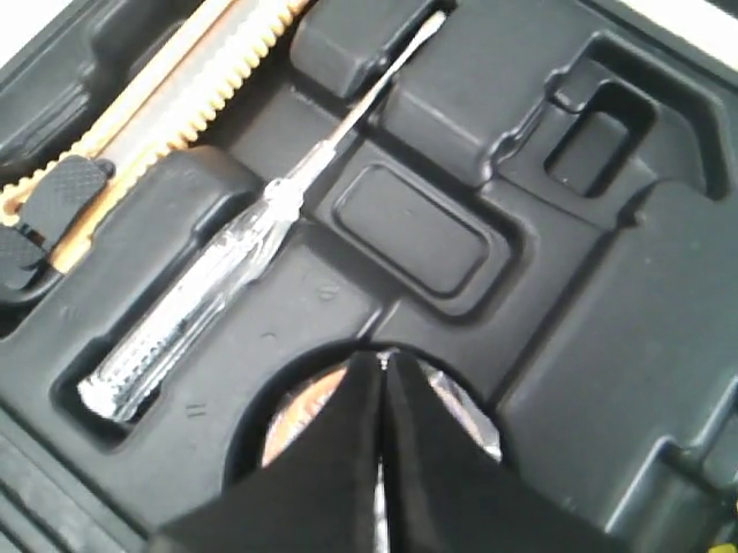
Q: i need the depth for the point at (189, 372)
Use centimeters. Digits only.
A: 13.3
Q: Now find how far the point at (189, 372) is from the point at (483, 51). Use centimeters. Digits only.
A: 10.8
Q: Estimate the real-world distance between the point at (609, 242) and the point at (619, 378). Use centimeters. Digits only.
A: 3.2
Q: Depth reading at the point at (483, 51) (centimeters)? Digits only.
A: 14.7
Q: depth from camera for the point at (113, 357)
Use centimeters. Digits only.
A: 13.2
Q: In this picture, how far from the camera is the point at (451, 313) (centimeters)? Digits only.
A: 14.2
